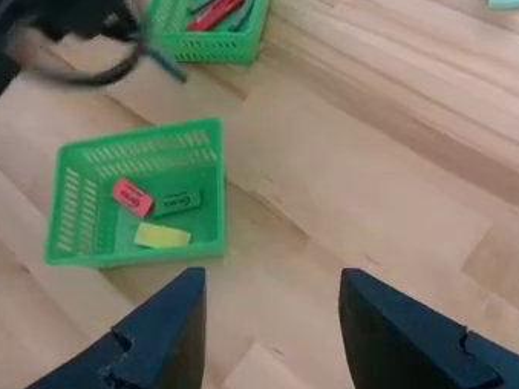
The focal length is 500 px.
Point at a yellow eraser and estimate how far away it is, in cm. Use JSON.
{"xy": [155, 236], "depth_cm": 43.9}
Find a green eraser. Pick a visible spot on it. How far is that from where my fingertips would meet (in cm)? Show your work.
Where the fingertips would meet: pixel (277, 287), depth: about 10.9 cm
Green eraser: pixel (182, 199), depth: about 45.1 cm
Ahead = object depth - fingertip depth = 45.1 - 10.9 = 34.2 cm
Right of the fingertips: about -5.3 cm
Down from the fingertips: about -2.1 cm
Distance = sqrt(ahead^2 + right^2 + down^2) = sqrt(34.2^2 + (-5.3)^2 + (-2.1)^2) = 34.7 cm
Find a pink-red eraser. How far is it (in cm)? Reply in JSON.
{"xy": [132, 198], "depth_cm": 46.0}
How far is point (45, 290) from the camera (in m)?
0.458
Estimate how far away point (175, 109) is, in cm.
50.0
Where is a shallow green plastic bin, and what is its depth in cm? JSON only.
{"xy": [166, 158], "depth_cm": 45.4}
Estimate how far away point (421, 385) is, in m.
0.071
